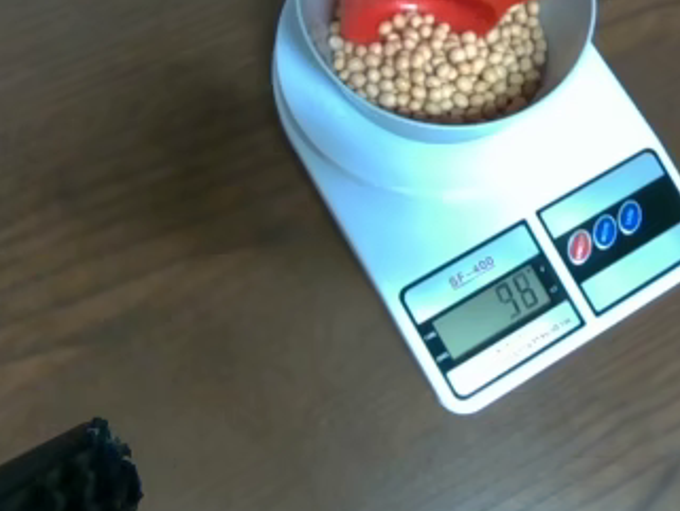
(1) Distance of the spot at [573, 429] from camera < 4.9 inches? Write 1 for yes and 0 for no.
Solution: 0
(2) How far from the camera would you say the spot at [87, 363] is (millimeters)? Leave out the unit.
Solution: 322
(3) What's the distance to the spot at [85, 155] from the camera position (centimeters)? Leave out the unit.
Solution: 34.4
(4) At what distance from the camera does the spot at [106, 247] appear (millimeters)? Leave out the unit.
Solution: 334
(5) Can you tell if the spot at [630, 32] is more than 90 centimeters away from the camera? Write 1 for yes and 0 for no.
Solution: 0
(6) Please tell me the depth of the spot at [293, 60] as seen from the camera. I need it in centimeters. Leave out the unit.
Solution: 30.5
